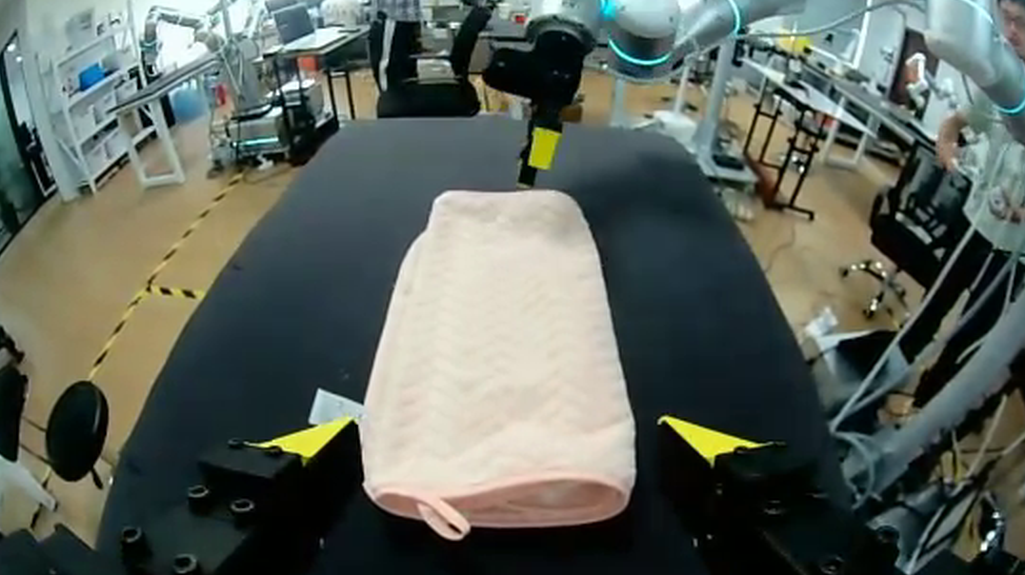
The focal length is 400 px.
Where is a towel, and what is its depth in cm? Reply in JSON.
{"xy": [496, 423], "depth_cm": 26.3}
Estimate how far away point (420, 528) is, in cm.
23.1
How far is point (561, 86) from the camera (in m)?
0.408
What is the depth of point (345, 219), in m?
0.486
